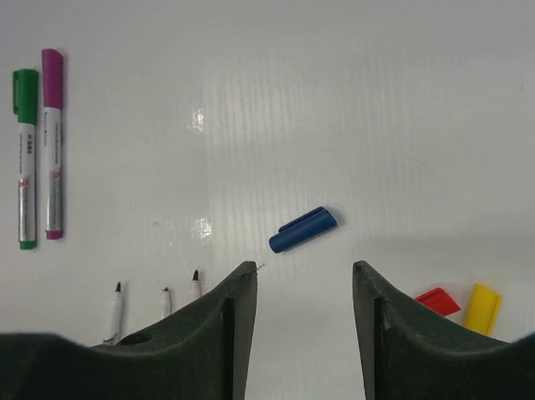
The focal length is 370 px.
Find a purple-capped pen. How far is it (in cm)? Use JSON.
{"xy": [52, 141], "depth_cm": 27.4}
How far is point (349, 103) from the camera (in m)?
0.207
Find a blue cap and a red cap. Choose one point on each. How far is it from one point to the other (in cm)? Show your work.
Blue cap: pixel (303, 230), depth: about 21.2 cm
Red cap: pixel (437, 300), depth: about 19.2 cm
Offset in the image plane: about 7.9 cm
Depth offset = 21.2 - 19.2 = 2.0 cm
Distance = sqrt(offset in the image plane^2 + depth offset^2) = sqrt(7.9^2 + 2.0^2) = 8.1 cm
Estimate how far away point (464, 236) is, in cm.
19.1
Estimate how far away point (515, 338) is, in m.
0.186
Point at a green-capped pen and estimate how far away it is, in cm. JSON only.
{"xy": [25, 160], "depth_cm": 28.4}
